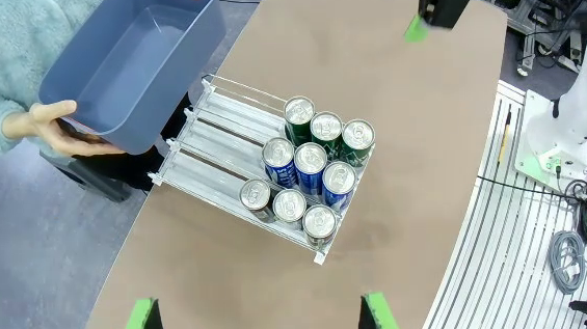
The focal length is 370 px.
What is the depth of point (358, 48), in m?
0.773
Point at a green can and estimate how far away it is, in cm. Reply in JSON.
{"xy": [325, 124], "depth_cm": 58.5}
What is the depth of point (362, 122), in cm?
57.7
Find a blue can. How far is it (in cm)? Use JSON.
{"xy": [278, 149], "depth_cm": 58.7}
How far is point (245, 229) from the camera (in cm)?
70.4
